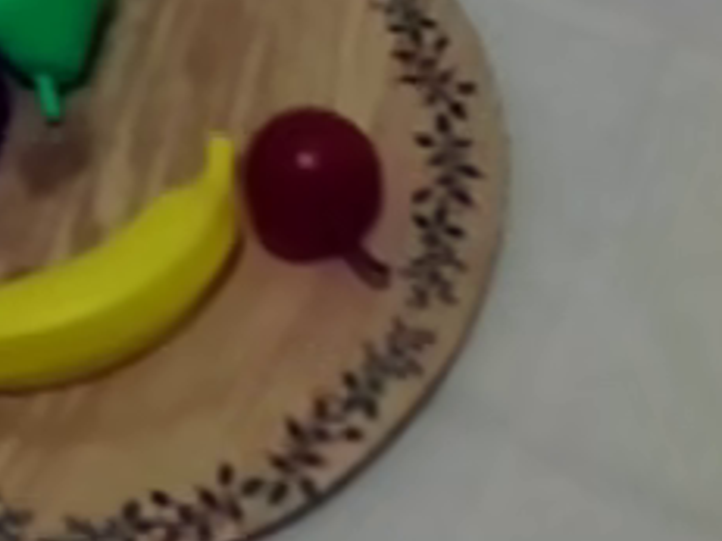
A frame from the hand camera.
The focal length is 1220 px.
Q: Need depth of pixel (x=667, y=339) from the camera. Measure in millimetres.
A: ~416 mm
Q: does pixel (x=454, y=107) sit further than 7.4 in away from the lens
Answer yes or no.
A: yes
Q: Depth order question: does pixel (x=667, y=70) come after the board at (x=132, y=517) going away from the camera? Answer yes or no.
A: yes
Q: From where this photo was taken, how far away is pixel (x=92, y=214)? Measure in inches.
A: ~17.5 in
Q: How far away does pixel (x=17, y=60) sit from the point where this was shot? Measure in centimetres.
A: ~45.0 cm
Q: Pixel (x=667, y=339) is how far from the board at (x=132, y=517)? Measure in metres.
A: ~0.192 m
